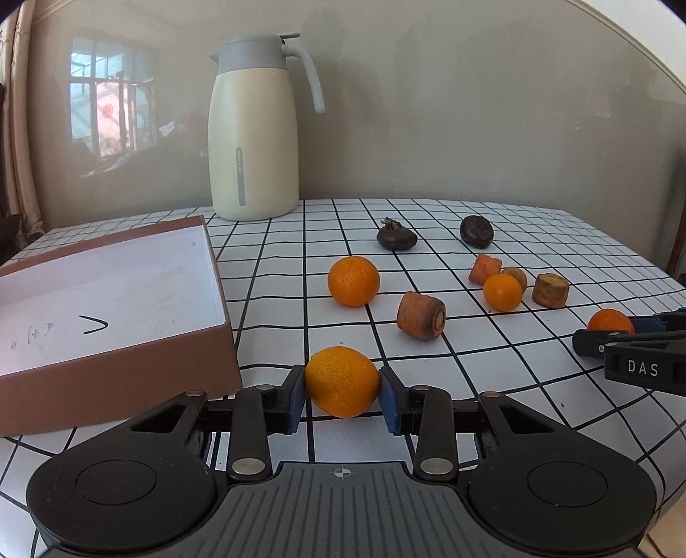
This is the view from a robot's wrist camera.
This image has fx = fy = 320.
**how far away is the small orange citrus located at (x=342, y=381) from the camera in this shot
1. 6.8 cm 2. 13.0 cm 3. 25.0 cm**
2

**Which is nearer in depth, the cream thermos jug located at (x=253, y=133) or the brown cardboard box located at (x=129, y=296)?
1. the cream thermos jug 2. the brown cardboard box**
2

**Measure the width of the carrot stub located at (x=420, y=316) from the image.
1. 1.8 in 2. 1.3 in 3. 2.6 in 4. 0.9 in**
2

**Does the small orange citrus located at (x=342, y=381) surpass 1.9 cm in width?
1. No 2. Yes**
2

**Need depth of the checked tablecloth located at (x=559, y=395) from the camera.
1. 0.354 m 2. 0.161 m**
2

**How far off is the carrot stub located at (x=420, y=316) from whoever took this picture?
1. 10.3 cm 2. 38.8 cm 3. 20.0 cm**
3

